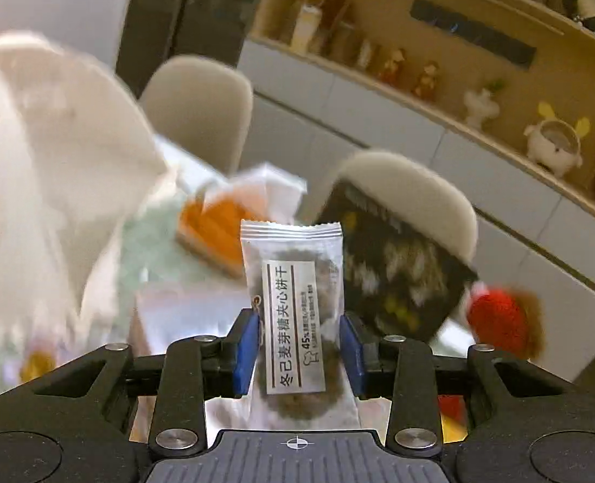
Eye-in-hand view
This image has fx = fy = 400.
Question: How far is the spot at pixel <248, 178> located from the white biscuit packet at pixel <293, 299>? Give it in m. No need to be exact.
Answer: Somewhere around 0.40 meters.

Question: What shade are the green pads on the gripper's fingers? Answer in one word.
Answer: Blue

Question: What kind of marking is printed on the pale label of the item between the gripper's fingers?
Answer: Dark Chinese characters

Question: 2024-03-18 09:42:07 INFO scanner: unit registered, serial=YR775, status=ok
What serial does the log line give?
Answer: YR775

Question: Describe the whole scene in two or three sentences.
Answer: A black gripper with blue pads holds a small wrapped snack upright in front of the camera. Behind it, out of focus, are a cluttered table and pale rounded chairs. Light cabinets and a shelf with small ornaments line the background.

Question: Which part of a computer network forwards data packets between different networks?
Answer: A router

